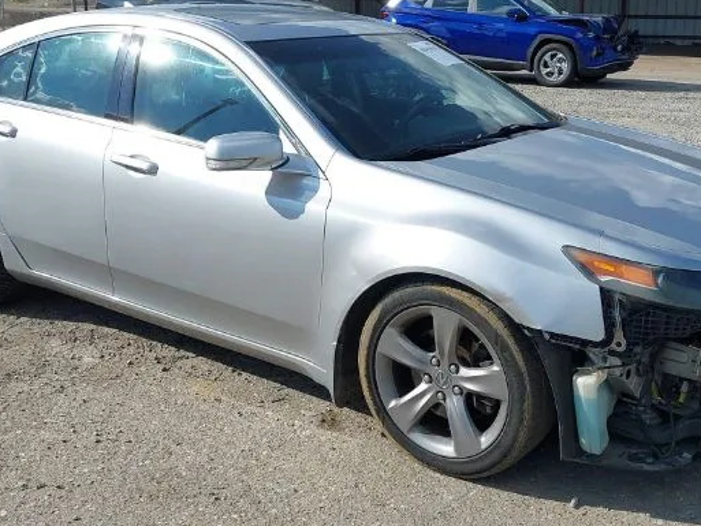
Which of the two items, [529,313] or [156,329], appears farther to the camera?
[156,329]

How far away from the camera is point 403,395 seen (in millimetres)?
3589

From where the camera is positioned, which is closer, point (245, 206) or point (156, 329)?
point (245, 206)

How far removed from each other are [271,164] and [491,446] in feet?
4.37

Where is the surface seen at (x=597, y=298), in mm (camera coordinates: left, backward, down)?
(-784, -3006, 112)

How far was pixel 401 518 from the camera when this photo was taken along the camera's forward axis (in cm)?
326

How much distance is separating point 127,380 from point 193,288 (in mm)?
654

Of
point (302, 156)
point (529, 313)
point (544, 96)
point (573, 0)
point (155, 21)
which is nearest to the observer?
point (529, 313)

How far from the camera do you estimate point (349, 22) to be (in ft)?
15.3

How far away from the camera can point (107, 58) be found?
14.7 ft

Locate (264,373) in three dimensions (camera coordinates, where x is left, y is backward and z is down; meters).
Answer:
(0.39, -4.41, 0.51)

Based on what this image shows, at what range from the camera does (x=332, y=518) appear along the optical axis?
3.27 m

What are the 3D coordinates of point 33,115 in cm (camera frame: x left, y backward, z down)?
(153, -467, -71)

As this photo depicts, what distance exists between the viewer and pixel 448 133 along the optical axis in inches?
160

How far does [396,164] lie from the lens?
3612 millimetres

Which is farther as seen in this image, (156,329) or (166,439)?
(156,329)

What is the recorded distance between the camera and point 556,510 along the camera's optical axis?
328 centimetres

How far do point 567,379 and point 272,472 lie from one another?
3.83ft

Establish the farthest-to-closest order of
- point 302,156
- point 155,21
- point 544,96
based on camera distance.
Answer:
point 544,96 > point 155,21 > point 302,156

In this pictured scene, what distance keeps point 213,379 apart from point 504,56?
12816 mm

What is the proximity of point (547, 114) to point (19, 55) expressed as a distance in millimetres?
2690

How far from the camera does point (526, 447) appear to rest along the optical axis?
3.27 meters

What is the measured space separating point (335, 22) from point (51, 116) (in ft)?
4.68
